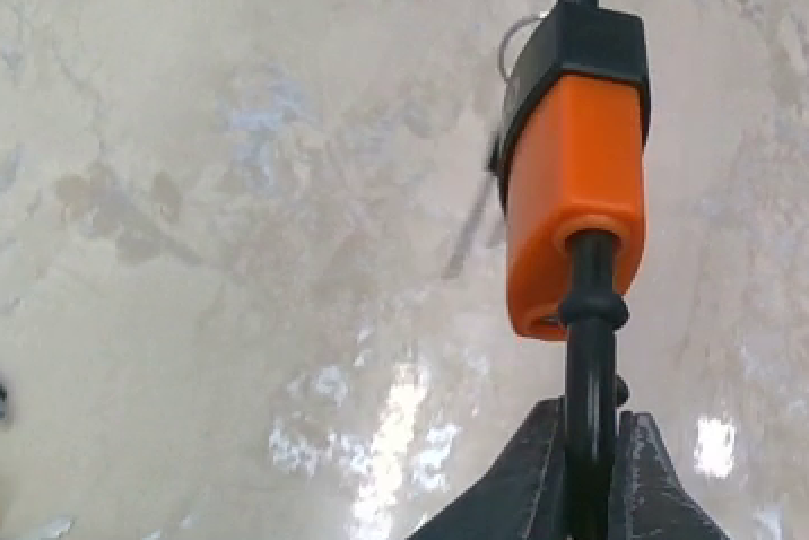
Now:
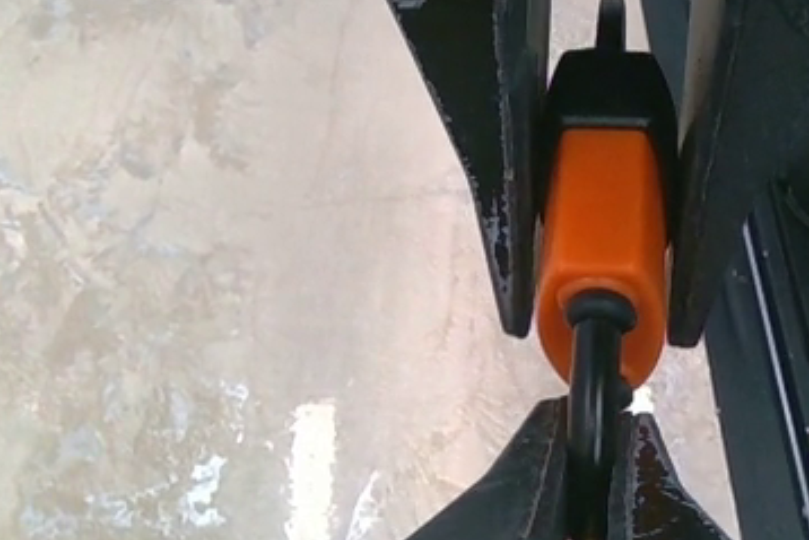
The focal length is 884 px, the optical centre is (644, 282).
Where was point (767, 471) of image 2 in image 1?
out of view
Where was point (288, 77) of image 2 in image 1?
hidden
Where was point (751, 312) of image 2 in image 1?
out of view
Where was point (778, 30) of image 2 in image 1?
moved
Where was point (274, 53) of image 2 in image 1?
hidden
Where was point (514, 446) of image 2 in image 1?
on the gripper
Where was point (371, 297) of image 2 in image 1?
hidden
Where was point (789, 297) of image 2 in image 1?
out of view
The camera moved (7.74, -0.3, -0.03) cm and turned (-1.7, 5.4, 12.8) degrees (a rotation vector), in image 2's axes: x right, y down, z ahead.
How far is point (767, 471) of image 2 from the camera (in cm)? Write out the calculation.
In image 1: out of view, so can't triangulate
Depth ≈ 41.3 cm
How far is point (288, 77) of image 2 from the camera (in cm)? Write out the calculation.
In image 1: hidden, so can't triangulate
Depth ≈ 47.2 cm
